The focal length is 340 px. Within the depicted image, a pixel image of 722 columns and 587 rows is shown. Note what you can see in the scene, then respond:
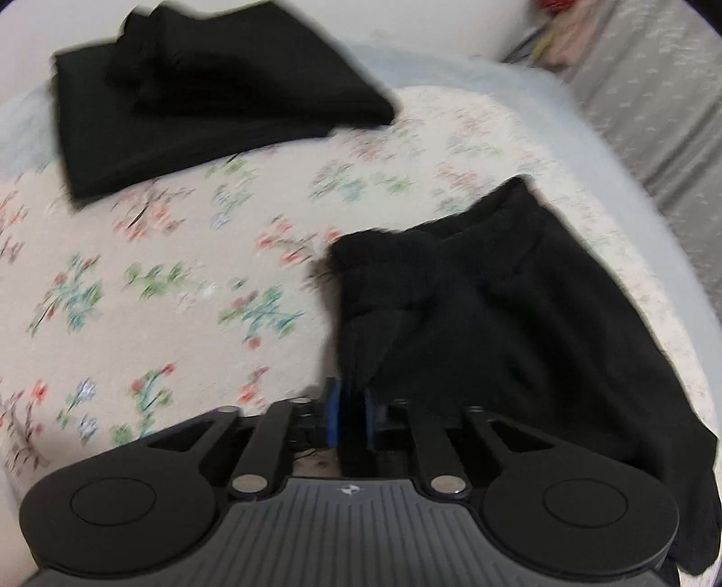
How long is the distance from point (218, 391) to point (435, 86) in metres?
0.488

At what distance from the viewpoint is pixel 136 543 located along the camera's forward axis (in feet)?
0.119

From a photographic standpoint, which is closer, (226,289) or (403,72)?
(226,289)

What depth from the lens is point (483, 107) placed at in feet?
1.461

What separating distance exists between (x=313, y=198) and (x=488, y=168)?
242 mm

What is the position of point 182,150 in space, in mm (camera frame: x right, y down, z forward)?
(-114, -106, 186)

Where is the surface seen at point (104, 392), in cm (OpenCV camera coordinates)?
(-12.4, 4.2, 13.0)

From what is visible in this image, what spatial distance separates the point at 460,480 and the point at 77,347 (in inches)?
7.17

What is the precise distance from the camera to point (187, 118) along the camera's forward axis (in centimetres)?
19.6

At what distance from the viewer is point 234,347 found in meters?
0.166

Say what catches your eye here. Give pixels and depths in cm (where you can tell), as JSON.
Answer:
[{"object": "folded black garment", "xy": [203, 100], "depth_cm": 19.4}, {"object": "flowery cover", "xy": [181, 280], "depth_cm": 16.7}, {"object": "soft black pants", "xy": [497, 316]}]

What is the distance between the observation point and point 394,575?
3.8 centimetres

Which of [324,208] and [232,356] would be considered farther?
[324,208]

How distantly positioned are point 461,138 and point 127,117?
35.9cm

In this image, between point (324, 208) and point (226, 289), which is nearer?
point (226, 289)

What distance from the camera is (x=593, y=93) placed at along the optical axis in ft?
4.397

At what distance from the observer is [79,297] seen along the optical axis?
0.140 metres

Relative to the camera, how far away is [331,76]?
0.867 ft
